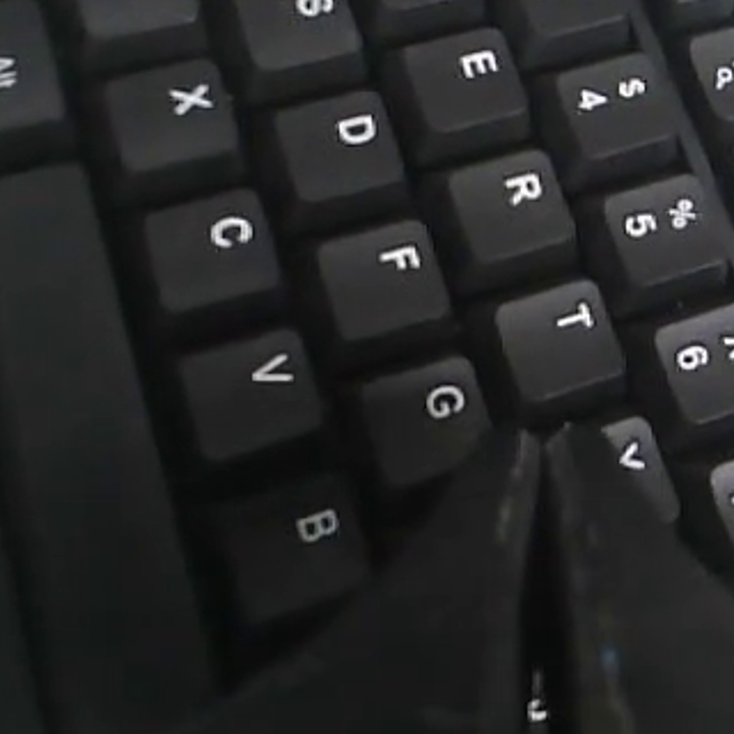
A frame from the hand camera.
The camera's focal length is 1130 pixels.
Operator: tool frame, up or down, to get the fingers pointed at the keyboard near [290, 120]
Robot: up
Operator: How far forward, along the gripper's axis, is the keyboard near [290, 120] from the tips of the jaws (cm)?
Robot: 4.4 cm
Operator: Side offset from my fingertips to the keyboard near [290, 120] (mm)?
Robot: left: 32 mm
